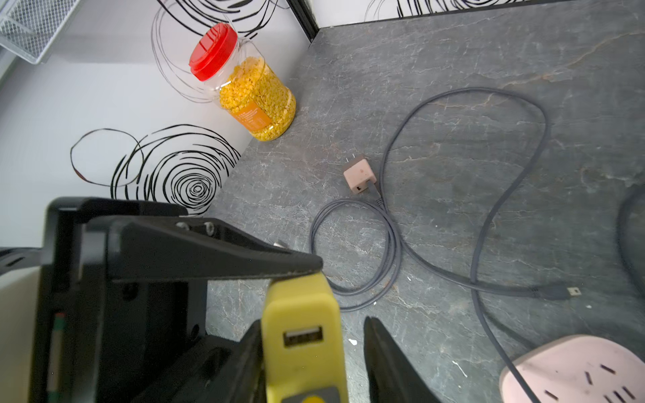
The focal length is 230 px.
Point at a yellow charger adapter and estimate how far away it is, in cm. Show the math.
Position in the image: (301, 315)
Opposite edges: (262, 343), (342, 336)
Size in the image = sqrt((342 - 262)**2 + (343 - 336)**2) = 80 px
Real size ~ 2.5 cm
Depth = focal length * real size / size in the image = 230 * 2.5 / 80 = 7.2 cm
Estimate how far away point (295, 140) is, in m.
0.505
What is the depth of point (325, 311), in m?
0.071
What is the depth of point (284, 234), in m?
0.420
